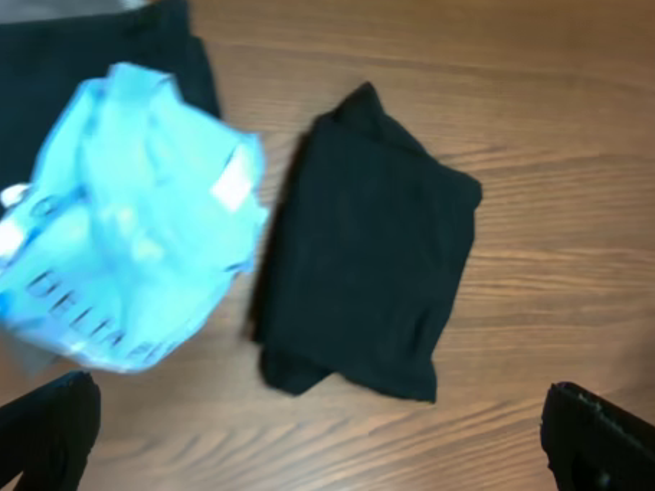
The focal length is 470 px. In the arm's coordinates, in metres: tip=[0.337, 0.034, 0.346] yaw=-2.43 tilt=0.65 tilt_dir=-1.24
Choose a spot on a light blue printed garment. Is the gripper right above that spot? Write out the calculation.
Light blue printed garment: pixel (115, 252)
Going straight down, the gripper lands at: (220, 319)
Offset right in the picture ≈ -0.074 m
Offset up in the picture ≈ 0.048 m
Picture right, in the arm's axes = (cos(yaw), sin(yaw)) = (cos(-2.43), sin(-2.43)) = (-0.757, -0.653)
Picture up, in the arm's axes = (-sin(yaw), cos(yaw)) = (0.653, -0.757)
Move = offset right * picture right + offset up * picture up = -0.074 * (-0.757, -0.653) + 0.048 * (0.653, -0.757) = (0.087, 0.012) m
New position = tip + move = (0.337, 0.034) + (0.087, 0.012) = (0.424, 0.046) m
Distance to move = sqrt(0.087^2 + 0.012^2) = 0.088 m
Lined up (within 0.02 m)? 0.088 >= 0.02, so no
